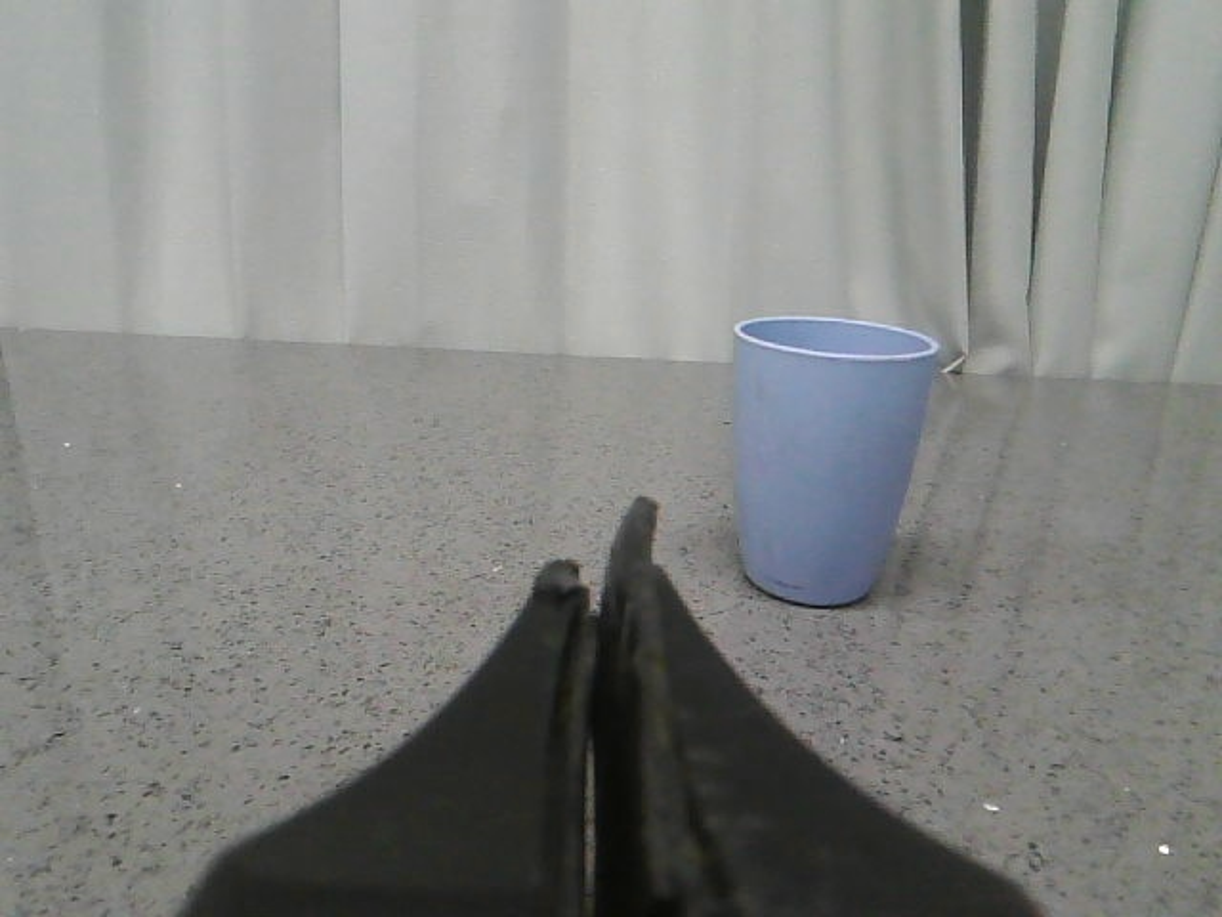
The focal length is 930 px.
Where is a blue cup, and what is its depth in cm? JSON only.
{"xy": [829, 390], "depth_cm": 33.8}
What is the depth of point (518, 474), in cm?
51.0
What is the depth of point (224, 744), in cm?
27.6
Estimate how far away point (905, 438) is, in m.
0.353
